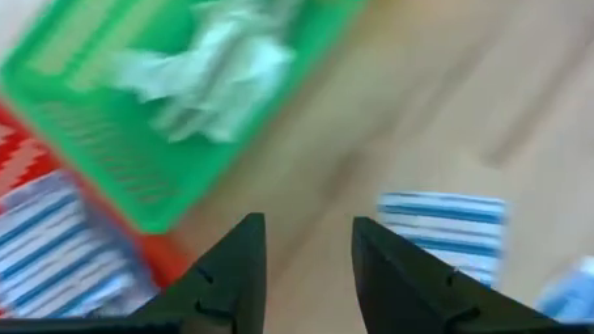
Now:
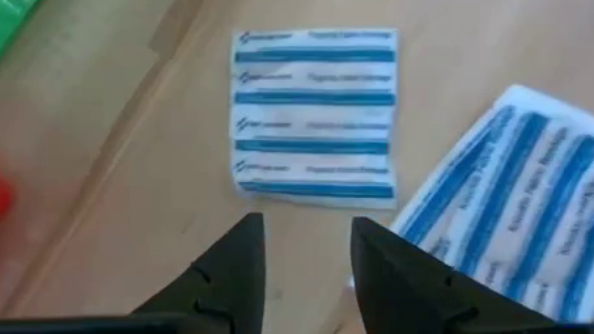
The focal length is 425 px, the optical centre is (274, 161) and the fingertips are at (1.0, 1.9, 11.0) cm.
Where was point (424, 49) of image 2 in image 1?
[527, 218]
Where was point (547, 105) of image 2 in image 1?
out of view
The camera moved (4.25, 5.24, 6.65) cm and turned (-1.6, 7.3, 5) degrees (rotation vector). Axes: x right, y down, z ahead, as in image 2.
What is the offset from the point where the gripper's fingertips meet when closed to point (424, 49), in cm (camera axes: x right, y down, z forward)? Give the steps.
Same point in image 1: (527, 218)
Lens distortion: small
Without the rotation = (527, 218) rotated by (1.6, -7.3, -5) degrees = (461, 184)
Shift in y = 184 - 49 = 135 px
Pixels from centre = 184 - 161 = 23 px
Depth = (focal length · move down - pixels from centre · move ahead) / shift = (425 · 5.24 - 23 · 6.65) / 135 = (2227 - 152.95) / 135 = 2074.05 / 135 = 15.4 cm
Right of the camera = (x - centre x) · depth / focal length = (424 - 274) · 15.4 / 425 = 5.4 cm
Down from the camera = (y - centre y) · depth / focal length = (49 - 161) · 15.4 / 425 = -4.1 cm
Offset = (right, down, depth) - fingertips = (5.4, -4.1, 15.4) - (1.0, 1.9, 11.0) = (4.4, -6.0, 4.4) cm
Between the fingers? no
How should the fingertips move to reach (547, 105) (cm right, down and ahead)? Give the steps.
Same point in image 1: out of view, so can't triangulate
Depth by eye ≈ 14.0 cm
Right of the camera = (x - centre x) · depth / focal length = (547 - 274) · 14.0 / 425 = 9.0 cm
Down from the camera = (y - centre y) · depth / focal length = (105 - 161) · 14.0 / 425 = -1.8 cm
Offset = (right, down, depth) - fingertips = (9.0, -1.8, 14.0) - (1.0, 1.9, 11.0) = (8.0, -3.7, 3.0) cm
Between the fingers? no
